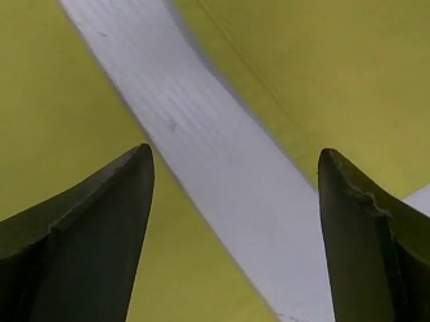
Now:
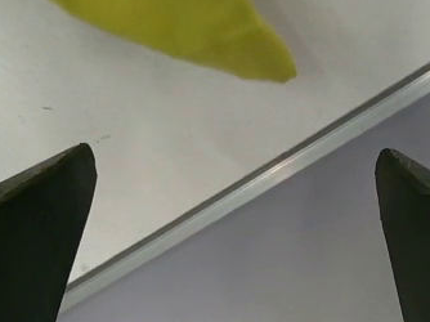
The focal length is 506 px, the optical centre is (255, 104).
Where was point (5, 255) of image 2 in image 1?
on the gripper
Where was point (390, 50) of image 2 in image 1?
out of view
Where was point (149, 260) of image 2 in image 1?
out of view
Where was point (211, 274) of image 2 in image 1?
out of view
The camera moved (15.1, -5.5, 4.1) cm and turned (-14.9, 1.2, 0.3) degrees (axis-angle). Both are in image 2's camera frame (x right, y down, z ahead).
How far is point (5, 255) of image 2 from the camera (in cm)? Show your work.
Match in image 1: it moves with the camera, so can't triangulate
Depth by eye ≈ 9.8 cm
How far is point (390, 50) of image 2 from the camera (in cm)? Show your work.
Match in image 1: out of view, so can't triangulate
Depth by eye ≈ 18.7 cm
